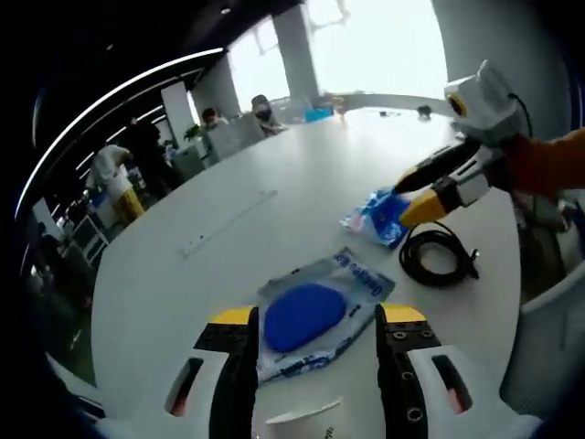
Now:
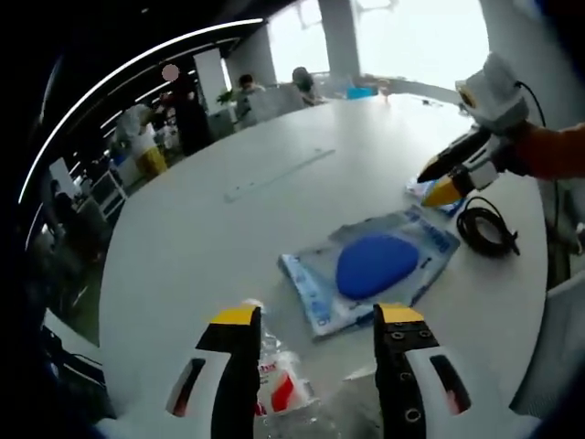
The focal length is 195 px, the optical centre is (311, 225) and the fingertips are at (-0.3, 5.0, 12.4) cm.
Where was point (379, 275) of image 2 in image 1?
[303, 329]
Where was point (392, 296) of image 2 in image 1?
[317, 348]
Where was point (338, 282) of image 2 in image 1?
[266, 337]
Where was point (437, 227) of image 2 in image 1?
[369, 270]
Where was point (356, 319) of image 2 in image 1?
[280, 371]
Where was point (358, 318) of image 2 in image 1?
[282, 370]
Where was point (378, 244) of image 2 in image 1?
[306, 295]
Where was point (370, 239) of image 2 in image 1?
[298, 290]
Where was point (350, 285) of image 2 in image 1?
[276, 340]
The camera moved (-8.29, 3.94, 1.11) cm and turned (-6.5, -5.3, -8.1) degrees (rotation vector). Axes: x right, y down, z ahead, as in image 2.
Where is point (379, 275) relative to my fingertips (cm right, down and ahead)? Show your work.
Same point in image 1: (303, 329)
Lens distortion: too large to triangulate
Depth by eye ~ 20.9 cm
Right of the camera ~ 7.8 cm
Down from the camera ~ 5.8 cm
Offset = (right, down, depth) - fingertips = (7.8, 5.8, 20.9) - (-0.3, 5.0, 12.4) = (8.1, 0.8, 8.5) cm
Between the fingers? no
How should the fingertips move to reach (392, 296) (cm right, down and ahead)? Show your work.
Same point in image 1: (317, 348)
Lens distortion: too large to triangulate
Depth by eye ~ 19.4 cm
Right of the camera ~ 9.1 cm
Down from the camera ~ 8.0 cm
Offset = (right, down, depth) - fingertips = (9.1, 8.0, 19.4) - (-0.3, 5.0, 12.4) = (9.4, 3.0, 7.0) cm
Between the fingers? no
